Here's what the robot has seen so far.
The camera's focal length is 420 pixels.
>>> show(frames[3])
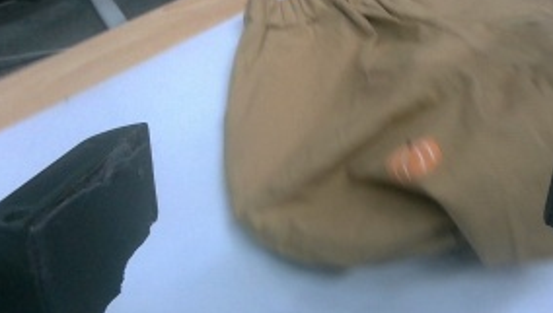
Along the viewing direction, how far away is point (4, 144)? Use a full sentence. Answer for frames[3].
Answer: Point (4, 144) lies at roughly 32.0 centimetres from the camera.
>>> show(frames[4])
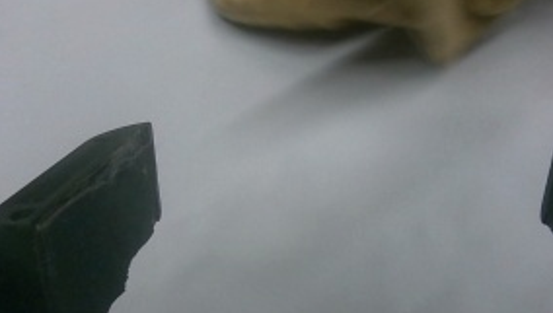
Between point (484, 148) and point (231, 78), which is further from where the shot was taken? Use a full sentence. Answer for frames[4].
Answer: In terms of distance to the camera, between point (231, 78) and point (484, 148) the larger belongs to point (231, 78).
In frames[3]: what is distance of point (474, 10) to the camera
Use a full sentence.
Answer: The distance between the lens and point (474, 10) is 33.7 centimetres.
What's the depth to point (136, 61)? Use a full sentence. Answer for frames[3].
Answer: Relative to the camera, point (136, 61) sits at a depth of 39.1 centimetres.
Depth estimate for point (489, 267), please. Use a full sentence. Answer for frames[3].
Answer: In camera coordinates, point (489, 267) has a depth of 21.3 centimetres.
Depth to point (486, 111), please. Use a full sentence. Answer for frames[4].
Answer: Point (486, 111) has a depth from the camera of 19.5 centimetres.
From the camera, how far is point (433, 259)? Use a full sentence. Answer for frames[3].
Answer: Seen from the camera, point (433, 259) lies at a depth of 22.1 centimetres.
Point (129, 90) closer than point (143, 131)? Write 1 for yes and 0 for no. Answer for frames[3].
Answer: 0
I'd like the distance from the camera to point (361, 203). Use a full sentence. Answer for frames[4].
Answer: Relative to the camera, point (361, 203) sits at a depth of 17.7 centimetres.
